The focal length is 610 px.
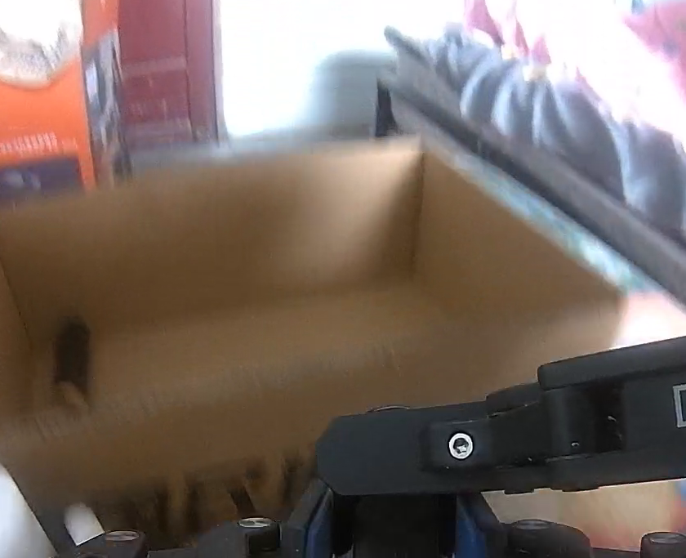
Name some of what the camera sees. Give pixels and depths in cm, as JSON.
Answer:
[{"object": "orange carton", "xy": [11, 142], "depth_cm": 116.2}, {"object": "open cardboard box", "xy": [264, 305], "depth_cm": 43.2}]

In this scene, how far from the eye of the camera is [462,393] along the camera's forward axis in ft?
0.787

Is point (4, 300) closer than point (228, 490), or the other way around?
point (228, 490)

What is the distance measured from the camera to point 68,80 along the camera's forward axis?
1.123 metres

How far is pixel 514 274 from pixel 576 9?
0.828 meters

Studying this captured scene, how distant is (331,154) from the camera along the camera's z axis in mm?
396

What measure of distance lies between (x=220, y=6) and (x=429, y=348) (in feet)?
6.289

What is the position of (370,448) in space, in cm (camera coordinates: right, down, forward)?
(0.5, 2.9, 10.2)

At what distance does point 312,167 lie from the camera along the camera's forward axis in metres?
0.397

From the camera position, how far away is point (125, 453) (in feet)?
0.640

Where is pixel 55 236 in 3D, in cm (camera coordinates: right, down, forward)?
(-18.0, -3.0, 35.5)

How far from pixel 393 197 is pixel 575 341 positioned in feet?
0.677

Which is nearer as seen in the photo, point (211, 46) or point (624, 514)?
point (624, 514)

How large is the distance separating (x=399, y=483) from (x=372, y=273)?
1.170 feet

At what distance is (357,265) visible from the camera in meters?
0.445

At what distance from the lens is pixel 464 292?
39.4cm

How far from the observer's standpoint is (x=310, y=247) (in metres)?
0.424
